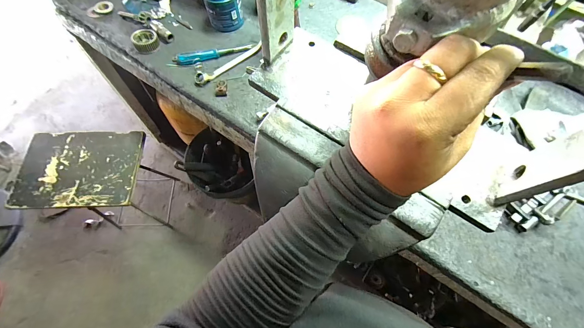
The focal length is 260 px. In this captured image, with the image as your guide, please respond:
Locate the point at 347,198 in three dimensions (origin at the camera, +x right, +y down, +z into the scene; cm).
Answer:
(4.1, 2.5, 19.2)

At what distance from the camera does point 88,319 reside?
47.51 inches

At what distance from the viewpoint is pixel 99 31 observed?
2.338 ft

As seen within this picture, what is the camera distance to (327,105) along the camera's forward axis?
29.4 centimetres

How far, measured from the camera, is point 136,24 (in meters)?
0.715

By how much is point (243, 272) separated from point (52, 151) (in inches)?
40.87

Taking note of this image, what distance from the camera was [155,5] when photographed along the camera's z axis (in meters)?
0.743

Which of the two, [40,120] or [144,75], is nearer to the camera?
[144,75]

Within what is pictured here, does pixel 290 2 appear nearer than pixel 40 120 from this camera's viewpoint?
Yes

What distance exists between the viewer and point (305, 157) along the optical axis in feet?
0.848

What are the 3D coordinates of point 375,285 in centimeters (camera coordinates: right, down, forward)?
(32.4, 47.4, 100.4)

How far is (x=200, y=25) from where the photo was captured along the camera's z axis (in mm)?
717

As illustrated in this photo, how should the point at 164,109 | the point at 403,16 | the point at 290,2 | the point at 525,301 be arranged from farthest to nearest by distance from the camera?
1. the point at 164,109
2. the point at 525,301
3. the point at 290,2
4. the point at 403,16

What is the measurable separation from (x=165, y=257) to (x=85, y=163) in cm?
62.5

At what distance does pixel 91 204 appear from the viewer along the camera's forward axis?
2.720 feet

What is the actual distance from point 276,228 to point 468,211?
7.53 inches

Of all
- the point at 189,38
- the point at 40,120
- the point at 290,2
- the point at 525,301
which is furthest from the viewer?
the point at 40,120

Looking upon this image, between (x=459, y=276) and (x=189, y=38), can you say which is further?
(x=189, y=38)

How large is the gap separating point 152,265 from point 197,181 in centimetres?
59.0

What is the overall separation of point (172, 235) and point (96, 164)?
21.69 inches

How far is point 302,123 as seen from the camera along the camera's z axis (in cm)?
27.4

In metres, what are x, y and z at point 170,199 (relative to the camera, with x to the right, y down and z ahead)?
(-0.616, 0.180, 1.311)

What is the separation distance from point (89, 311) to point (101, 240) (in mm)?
322
